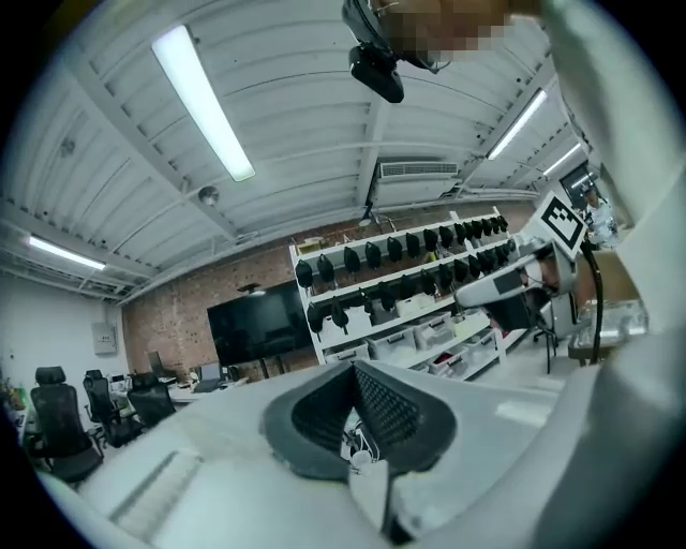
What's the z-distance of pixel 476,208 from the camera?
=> Somewhere near 8.3 feet.
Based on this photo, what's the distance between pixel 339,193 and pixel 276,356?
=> That's roughly 7.2 feet.
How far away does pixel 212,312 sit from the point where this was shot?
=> Approximately 5.0 feet.
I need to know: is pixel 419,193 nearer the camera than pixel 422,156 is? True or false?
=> False
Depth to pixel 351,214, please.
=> Roughly 7.2 feet from the viewpoint.
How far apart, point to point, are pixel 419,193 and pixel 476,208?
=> About 5.1 feet apart.
